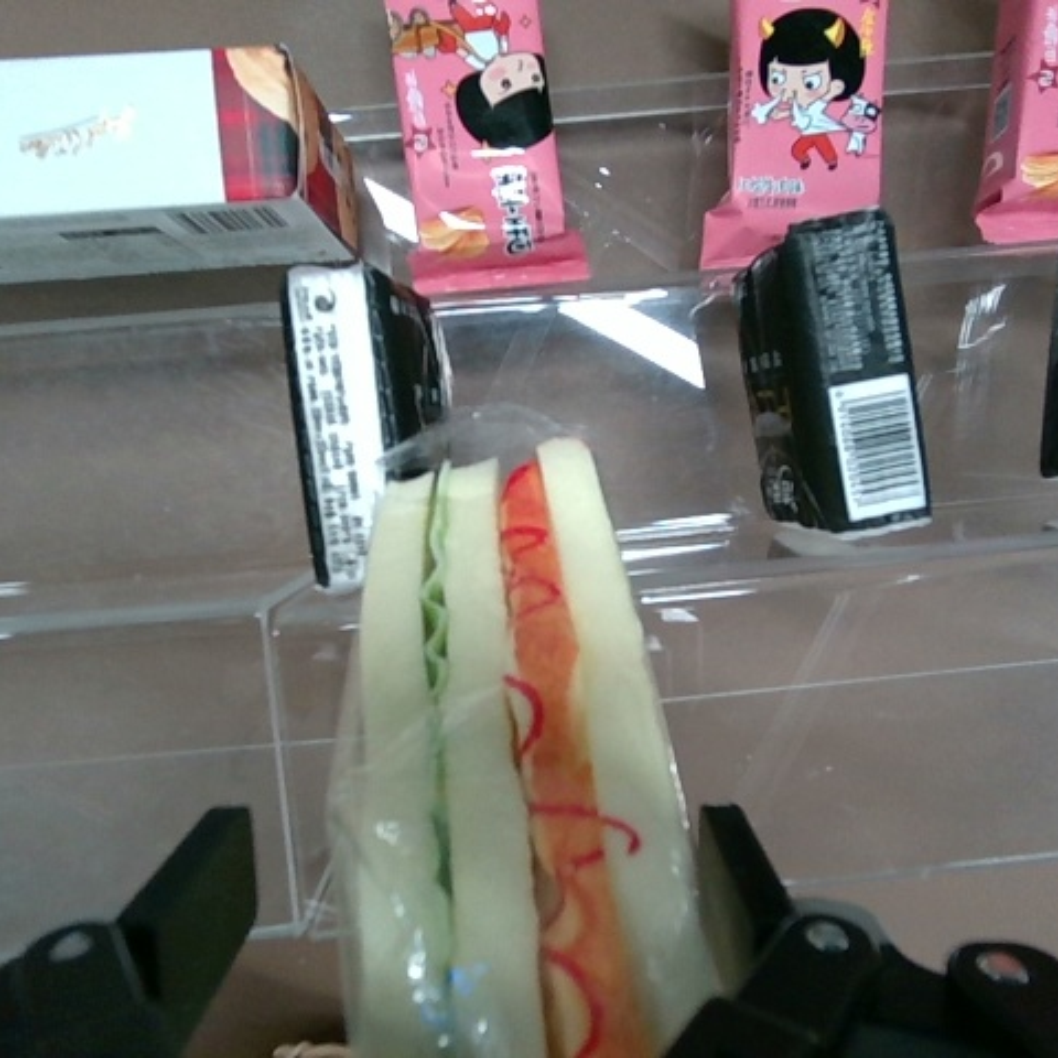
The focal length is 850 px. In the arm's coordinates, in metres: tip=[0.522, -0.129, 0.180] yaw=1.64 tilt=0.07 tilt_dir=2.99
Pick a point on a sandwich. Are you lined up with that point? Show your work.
Sandwich: pixel (508, 774)
Going straight down, the gripper lands at: (483, 822)
Gap right in the image: about 0.005 m
Gap up in the image: about 0.015 m
Image right, in the arm's axes = (cos(yaw), sin(yaw)) = (cos(1.64), sin(1.64)) = (-0.069, 0.998)
Image up, in the arm's axes = (-sin(yaw), cos(yaw)) = (-0.998, -0.069)
Move = gap right * image right + gap up * image up = 0.005 * (-0.069, 0.998) + 0.015 * (-0.998, -0.069) = (-0.015, 0.004) m
New position = tip + move = (0.522, -0.129) + (-0.015, 0.004) = (0.507, -0.125) m
Distance to move = sqrt((-0.015)^2 + 0.004^2) = 0.016 m
Lined up (within 0.02 m)? 0.016 < 0.02, so yes
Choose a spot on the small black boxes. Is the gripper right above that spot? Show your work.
Small black boxes: pixel (836, 366)
Going straight down, the gripper lands at: (483, 822)
Gap right in the image: about 0.082 m
Gap up in the image: about 0.088 m
Image right, in the arm's axes = (cos(yaw), sin(yaw)) = (cos(1.64), sin(1.64)) = (-0.069, 0.998)
Image up, in the arm's axes = (-sin(yaw), cos(yaw)) = (-0.998, -0.069)
Move = gap right * image right + gap up * image up = 0.082 * (-0.069, 0.998) + 0.088 * (-0.998, -0.069) = (-0.093, 0.076) m
New position = tip + move = (0.522, -0.129) + (-0.093, 0.076) = (0.429, -0.053) m
Distance to move = sqrt((-0.093)^2 + 0.076^2) = 0.120 m
Lined up (within 0.02 m)? 0.120 >= 0.02, so no
